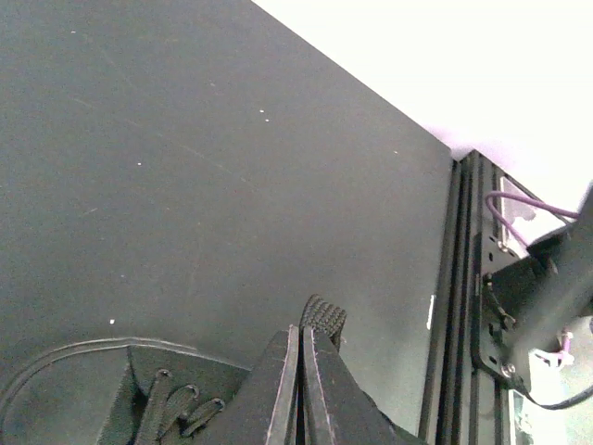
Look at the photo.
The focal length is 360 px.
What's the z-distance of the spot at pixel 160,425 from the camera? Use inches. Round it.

7 in

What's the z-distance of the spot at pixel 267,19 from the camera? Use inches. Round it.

21 in

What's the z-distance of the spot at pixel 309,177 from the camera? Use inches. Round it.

15 in

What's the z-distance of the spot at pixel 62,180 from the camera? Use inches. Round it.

10 in

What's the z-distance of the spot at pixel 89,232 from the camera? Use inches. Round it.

10 in

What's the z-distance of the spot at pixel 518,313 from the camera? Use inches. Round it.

15 in

